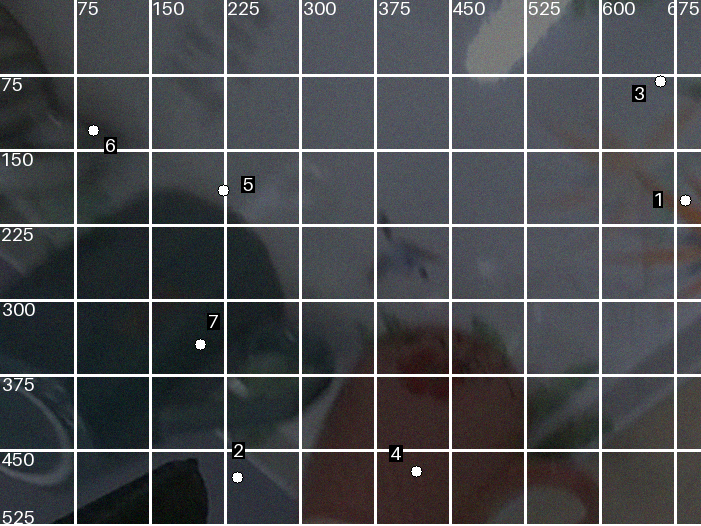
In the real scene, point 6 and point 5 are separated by 6 cm, point to point.
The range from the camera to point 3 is 29 cm.
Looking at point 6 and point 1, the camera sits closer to point 1.
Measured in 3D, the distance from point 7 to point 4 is 10 cm.
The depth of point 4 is 30 cm.
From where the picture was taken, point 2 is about 47 cm away.
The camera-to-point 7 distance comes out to 34 cm.
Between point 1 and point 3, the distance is 4 cm.
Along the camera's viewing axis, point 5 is 38 cm out.
